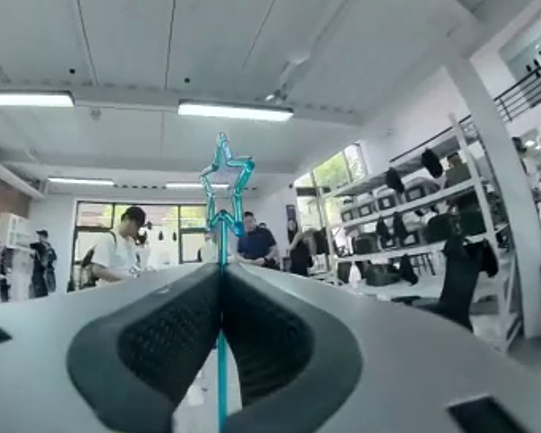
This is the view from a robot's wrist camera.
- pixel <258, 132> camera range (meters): 3.35
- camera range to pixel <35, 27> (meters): 0.91
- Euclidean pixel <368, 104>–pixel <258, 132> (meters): 1.61
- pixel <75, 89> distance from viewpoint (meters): 1.65
